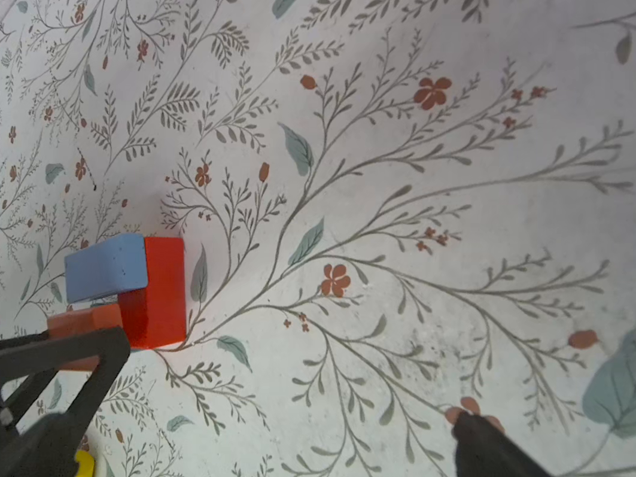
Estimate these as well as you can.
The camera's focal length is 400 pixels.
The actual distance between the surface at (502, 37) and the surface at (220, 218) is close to 0.161 meters.
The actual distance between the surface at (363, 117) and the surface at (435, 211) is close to 0.054 meters.
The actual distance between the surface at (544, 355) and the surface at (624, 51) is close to 0.103 meters.
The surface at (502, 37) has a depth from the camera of 0.167 meters.
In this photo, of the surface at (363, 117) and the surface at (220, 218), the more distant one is the surface at (220, 218).
